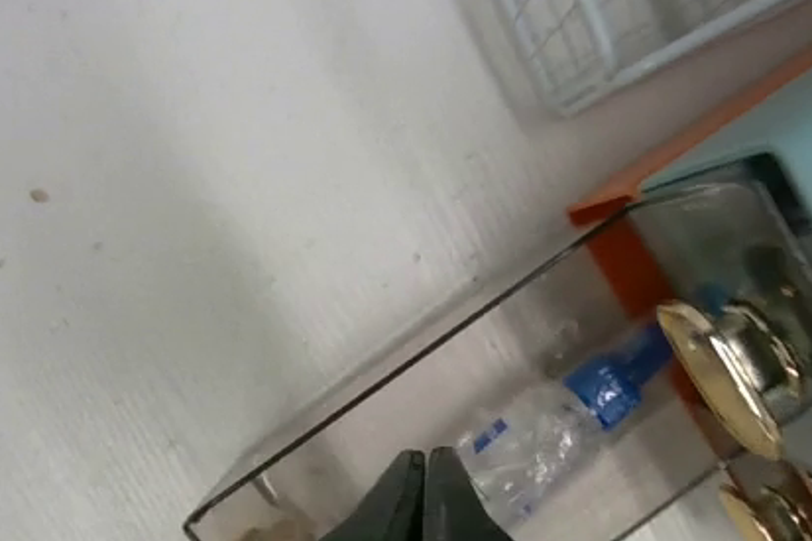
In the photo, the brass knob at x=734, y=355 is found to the right of the gripper.
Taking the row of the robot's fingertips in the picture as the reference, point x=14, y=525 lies below it.
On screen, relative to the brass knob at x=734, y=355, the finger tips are lower.
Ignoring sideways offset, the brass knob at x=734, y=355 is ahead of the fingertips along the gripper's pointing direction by 2.6 centimetres.
